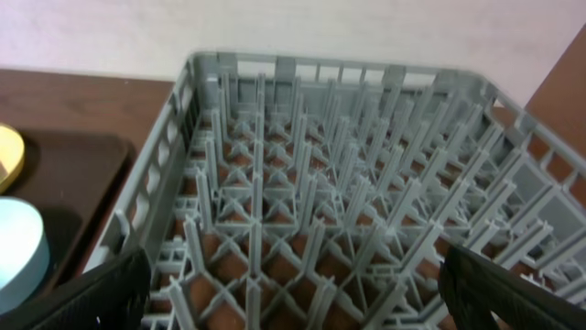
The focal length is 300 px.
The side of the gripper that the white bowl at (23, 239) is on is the left.
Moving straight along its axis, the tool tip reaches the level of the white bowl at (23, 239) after 16.4cm.
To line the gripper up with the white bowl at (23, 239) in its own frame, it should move 26.9cm to the left and 12.1cm down.
